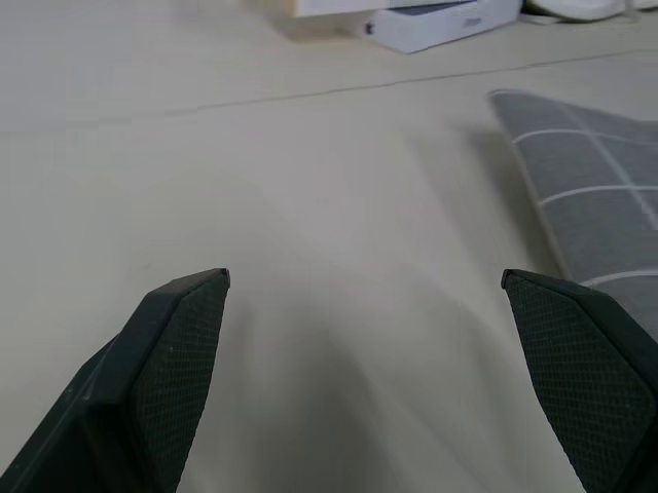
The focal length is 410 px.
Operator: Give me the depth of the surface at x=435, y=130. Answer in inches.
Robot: 9.4 inches
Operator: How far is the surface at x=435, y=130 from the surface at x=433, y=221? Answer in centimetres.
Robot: 8.5 centimetres
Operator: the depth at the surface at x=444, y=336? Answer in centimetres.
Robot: 13.5 centimetres
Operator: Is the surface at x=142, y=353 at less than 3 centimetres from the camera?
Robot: no
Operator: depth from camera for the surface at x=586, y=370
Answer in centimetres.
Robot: 7.0 centimetres
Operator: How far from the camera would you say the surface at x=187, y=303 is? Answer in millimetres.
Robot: 77 millimetres
